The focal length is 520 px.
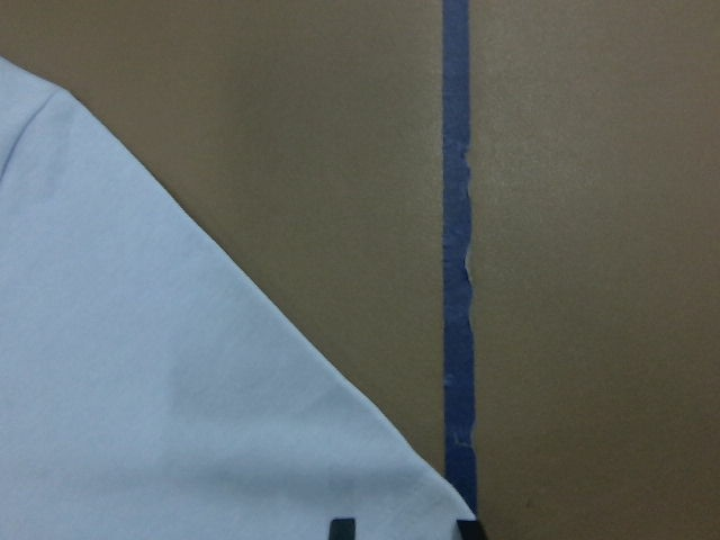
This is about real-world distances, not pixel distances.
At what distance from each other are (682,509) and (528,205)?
0.106 meters

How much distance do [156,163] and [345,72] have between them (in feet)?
0.275

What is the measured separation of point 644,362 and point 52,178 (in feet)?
0.752

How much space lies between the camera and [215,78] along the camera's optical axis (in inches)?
8.42

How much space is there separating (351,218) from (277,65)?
7.3 centimetres

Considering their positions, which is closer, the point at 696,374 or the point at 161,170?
the point at 696,374

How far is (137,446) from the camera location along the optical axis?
0.602 ft

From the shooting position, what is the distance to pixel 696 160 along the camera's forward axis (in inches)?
7.07

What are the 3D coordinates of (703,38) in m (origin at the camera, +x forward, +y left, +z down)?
(0.189, -0.125, -0.084)

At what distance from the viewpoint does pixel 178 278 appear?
195mm

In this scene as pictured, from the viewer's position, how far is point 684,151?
0.181 meters

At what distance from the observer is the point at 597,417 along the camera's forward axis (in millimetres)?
166

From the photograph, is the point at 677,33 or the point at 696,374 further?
the point at 677,33

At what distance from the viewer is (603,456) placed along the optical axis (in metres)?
0.163

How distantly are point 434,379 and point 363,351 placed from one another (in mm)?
26

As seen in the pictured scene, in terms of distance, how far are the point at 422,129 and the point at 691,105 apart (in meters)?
0.095

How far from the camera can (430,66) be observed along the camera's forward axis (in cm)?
20.2

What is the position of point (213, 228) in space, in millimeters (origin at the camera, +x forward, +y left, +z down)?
(199, 57, -15)

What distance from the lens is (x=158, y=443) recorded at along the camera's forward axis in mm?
183

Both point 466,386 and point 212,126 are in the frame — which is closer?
point 466,386

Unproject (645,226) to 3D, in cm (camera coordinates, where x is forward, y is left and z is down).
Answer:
(17.7, -9.7, -1.4)
